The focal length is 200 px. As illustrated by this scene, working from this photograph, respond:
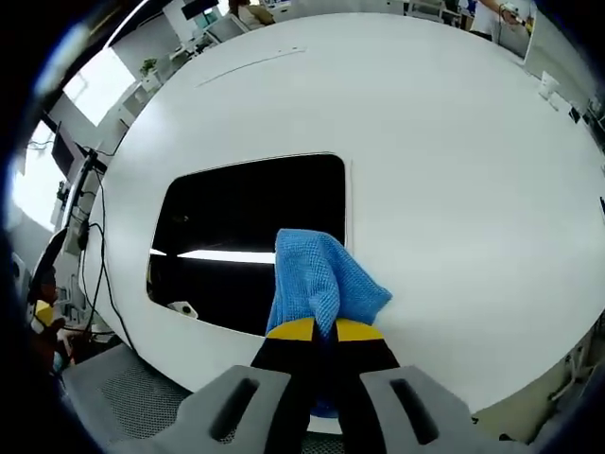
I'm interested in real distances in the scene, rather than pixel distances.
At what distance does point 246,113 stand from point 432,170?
0.241 meters

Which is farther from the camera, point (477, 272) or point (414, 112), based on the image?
point (414, 112)

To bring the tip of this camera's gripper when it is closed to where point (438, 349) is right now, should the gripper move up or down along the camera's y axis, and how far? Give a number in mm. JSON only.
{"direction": "down", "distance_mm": 32}

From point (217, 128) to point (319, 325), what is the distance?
27.5 centimetres

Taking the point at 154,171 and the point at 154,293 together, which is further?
the point at 154,171

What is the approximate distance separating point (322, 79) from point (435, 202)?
228mm

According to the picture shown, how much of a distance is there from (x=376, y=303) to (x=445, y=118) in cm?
21.9

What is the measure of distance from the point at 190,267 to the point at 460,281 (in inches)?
9.23

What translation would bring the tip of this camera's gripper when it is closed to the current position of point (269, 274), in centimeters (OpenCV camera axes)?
(-4.3, -2.2, 1.7)

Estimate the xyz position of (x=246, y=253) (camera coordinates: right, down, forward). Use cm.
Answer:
(-5.4, 1.9, 15.4)

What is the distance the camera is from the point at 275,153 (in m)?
0.188

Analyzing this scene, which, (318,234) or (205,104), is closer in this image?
(318,234)

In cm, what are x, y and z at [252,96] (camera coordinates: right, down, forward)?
(-9.1, -20.3, 24.3)

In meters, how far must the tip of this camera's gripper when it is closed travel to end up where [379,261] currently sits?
0.050

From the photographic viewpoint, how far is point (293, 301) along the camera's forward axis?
0.352 ft

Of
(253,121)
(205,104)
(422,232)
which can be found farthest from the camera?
(205,104)

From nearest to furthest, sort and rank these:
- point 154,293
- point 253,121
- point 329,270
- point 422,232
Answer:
point 329,270, point 422,232, point 154,293, point 253,121

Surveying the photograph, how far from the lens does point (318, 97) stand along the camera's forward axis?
21.0cm

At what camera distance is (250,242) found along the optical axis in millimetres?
157

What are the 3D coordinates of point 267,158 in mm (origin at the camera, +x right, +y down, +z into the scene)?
(-45, -71, 183)

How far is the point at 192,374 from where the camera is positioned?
0.130 metres

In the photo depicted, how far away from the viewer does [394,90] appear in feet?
0.641

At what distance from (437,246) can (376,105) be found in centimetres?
16.8

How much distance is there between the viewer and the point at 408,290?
0.125 meters

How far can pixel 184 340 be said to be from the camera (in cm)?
14.4

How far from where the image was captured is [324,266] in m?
0.108

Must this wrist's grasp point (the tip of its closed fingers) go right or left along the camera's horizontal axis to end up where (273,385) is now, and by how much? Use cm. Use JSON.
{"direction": "left", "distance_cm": 2.5}
